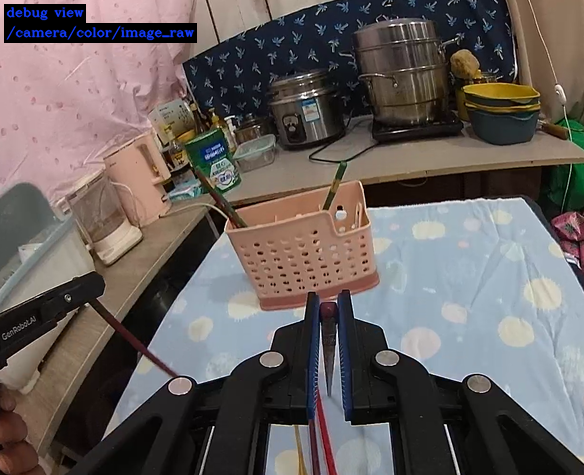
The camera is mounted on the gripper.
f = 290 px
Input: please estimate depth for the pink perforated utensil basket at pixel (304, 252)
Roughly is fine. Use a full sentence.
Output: The z-distance from the camera to the pink perforated utensil basket at pixel (304, 252) is 39 cm.
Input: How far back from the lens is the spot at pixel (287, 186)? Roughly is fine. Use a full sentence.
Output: The spot at pixel (287, 186) appears at a camera distance of 78 cm.
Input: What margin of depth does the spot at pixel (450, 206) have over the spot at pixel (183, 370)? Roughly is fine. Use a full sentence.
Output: The spot at pixel (450, 206) is farther from the camera than the spot at pixel (183, 370) by 13 cm.
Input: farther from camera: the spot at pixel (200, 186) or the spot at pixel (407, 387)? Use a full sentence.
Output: Out of the spot at pixel (200, 186) and the spot at pixel (407, 387), the one further from the camera is the spot at pixel (200, 186).
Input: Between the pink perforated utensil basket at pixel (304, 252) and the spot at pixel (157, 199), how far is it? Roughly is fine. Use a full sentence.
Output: Taking depth into account, the spot at pixel (157, 199) and the pink perforated utensil basket at pixel (304, 252) are 62 cm apart.
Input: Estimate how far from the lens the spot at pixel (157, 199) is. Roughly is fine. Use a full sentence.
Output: The estimated depth of the spot at pixel (157, 199) from the camera is 82 cm.
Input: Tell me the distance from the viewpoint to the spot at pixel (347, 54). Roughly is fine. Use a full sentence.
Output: The depth of the spot at pixel (347, 54) is 100 cm.
